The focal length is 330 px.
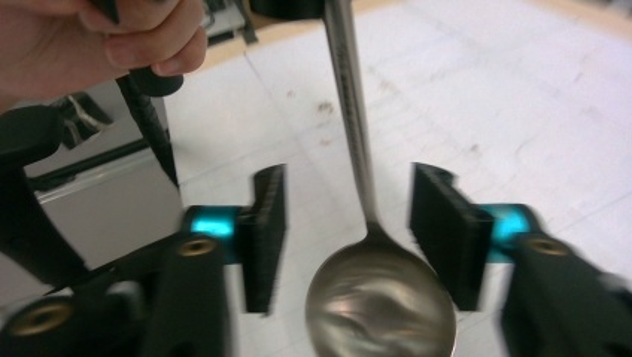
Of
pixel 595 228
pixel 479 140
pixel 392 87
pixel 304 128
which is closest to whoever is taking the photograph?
pixel 595 228

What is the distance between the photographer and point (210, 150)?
0.339 metres

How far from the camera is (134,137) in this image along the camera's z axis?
4.744 feet

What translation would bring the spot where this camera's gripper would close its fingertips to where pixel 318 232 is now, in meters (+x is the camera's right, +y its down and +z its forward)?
(-0.007, 0.037, 0.145)

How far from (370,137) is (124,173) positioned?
1.330 metres

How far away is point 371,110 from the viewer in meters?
0.342

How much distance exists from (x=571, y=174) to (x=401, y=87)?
0.591 feet

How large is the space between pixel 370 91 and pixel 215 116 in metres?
0.181

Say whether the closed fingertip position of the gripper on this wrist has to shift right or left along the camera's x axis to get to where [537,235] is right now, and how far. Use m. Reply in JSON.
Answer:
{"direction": "right", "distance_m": 0.039}

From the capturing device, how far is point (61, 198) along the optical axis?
4.279ft

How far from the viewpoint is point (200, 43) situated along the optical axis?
0.599 feet

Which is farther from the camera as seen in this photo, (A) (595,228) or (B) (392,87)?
(B) (392,87)

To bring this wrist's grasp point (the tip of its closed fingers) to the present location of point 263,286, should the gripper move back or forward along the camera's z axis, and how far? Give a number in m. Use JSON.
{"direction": "back", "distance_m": 0.030}

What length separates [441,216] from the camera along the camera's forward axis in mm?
88

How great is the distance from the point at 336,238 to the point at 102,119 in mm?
1641

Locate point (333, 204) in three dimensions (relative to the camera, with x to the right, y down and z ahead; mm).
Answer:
(15, 22, 272)

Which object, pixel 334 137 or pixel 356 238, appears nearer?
pixel 356 238

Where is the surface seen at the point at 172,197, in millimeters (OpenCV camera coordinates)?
(-541, 72, 1219)

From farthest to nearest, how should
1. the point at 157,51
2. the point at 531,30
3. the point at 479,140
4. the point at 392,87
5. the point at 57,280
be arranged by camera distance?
the point at 57,280 > the point at 531,30 > the point at 392,87 > the point at 479,140 > the point at 157,51

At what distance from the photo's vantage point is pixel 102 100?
1.684 metres

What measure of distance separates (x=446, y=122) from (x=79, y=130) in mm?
1696

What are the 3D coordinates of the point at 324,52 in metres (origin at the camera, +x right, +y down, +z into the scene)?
(0.011, -0.168, 0.432)

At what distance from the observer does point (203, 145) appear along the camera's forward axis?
348 mm

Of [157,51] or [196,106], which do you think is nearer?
[157,51]

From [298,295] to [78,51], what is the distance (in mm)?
195

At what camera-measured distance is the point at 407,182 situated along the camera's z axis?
276 millimetres

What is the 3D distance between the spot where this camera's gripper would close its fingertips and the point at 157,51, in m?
0.128
